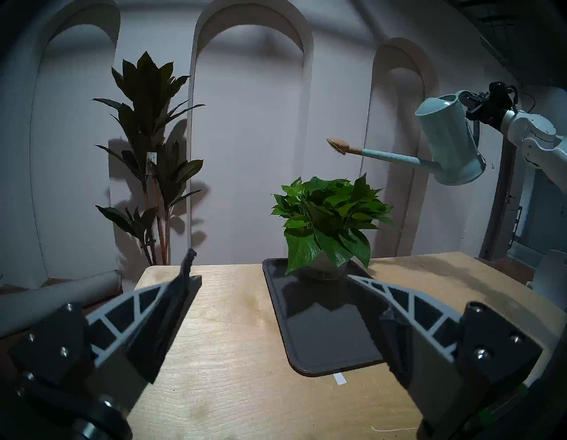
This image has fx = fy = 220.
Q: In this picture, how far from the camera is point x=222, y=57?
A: Approximately 1.37 metres.
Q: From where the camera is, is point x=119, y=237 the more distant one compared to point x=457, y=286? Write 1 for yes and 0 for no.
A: 1
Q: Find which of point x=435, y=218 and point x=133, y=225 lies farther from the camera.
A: Point x=435, y=218 is more distant.
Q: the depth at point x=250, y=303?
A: 0.44 metres or so.
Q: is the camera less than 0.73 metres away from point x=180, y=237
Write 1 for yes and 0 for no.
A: 0
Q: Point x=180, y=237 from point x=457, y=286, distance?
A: Estimated: 1.54 metres.
